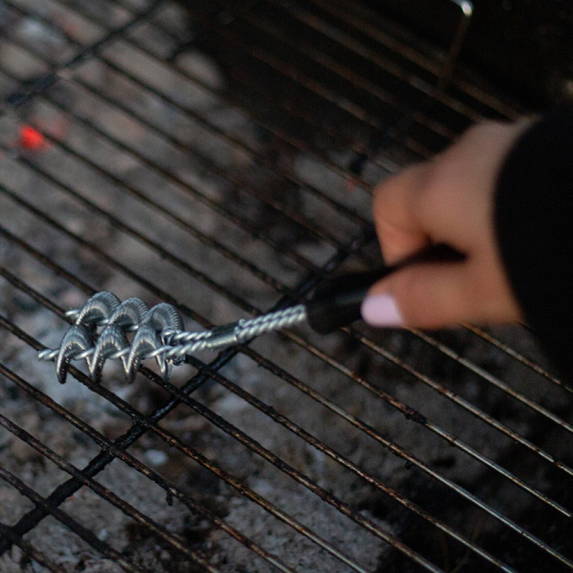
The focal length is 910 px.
Euclidean the spot at column 540, row 223–the grill brush @ column 181, row 342: 18 cm
distance camera to the grill brush @ column 181, row 342: 42 cm
depth order the spot at column 179, row 344 vs the spot at column 503, row 151 - farther: The spot at column 179, row 344
